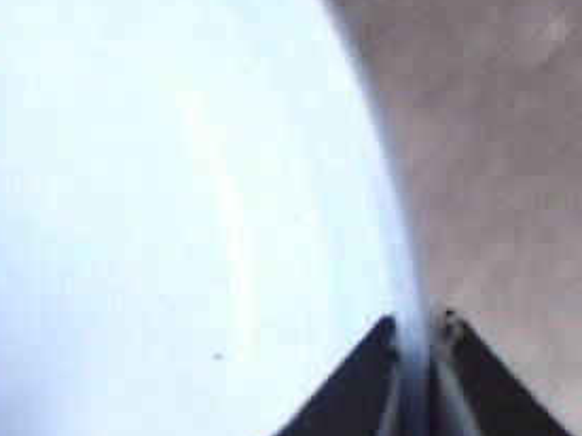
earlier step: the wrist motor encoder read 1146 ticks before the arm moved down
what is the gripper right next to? the rim of the white round thing
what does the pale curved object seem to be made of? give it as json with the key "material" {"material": "unclear, maybe ceramic or plastic"}
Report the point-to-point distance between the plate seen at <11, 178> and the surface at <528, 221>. Just about 17.4 cm.
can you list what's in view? a white round dish-like thing, a brownish surface, dark gripper fingers
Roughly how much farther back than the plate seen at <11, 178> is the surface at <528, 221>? The gap is 11.2 cm.
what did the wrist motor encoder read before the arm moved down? it read 1146 ticks.
